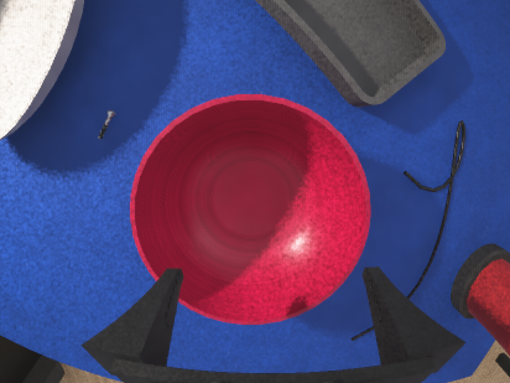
lateral move to align with the bolt @ column 107, row 123	Left: 123 millimetres.
forward gap from the jaw tips along the approach axis to the tray @ column 341, row 6	131 millimetres.
camera range to the bowl @ column 250, row 208	200 millimetres.
end effector proximity winner the spot at pixel column 446, row 56 vs the bowl @ column 29, row 46	The spot at pixel column 446, row 56.
